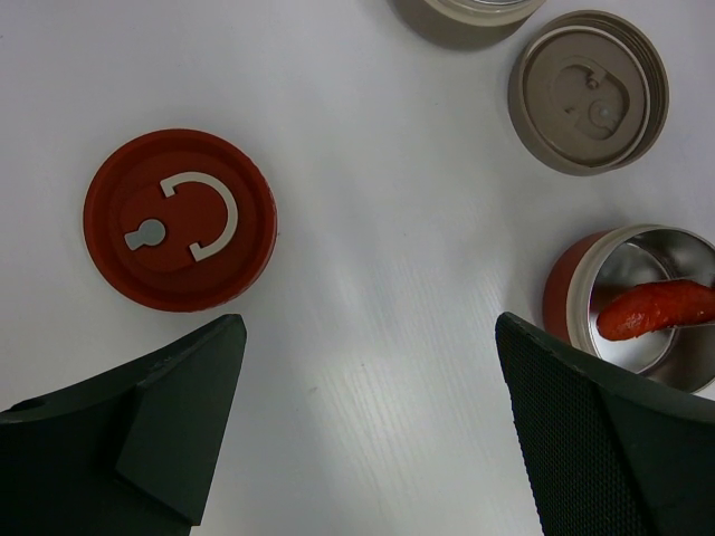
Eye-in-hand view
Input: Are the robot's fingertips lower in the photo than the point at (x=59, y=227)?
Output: yes
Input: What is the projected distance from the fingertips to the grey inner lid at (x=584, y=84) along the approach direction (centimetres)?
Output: roughly 23.2 centimetres
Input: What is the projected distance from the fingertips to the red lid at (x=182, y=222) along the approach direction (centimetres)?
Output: roughly 11.2 centimetres
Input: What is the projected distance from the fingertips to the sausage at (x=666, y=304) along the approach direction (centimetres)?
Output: roughly 7.7 centimetres
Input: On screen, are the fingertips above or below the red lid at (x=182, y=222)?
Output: below
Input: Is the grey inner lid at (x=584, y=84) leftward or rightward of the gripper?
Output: right
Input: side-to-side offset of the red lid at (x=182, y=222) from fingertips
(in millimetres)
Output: left by 114 millimetres
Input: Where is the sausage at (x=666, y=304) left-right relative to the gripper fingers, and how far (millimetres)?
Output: right by 187 millimetres
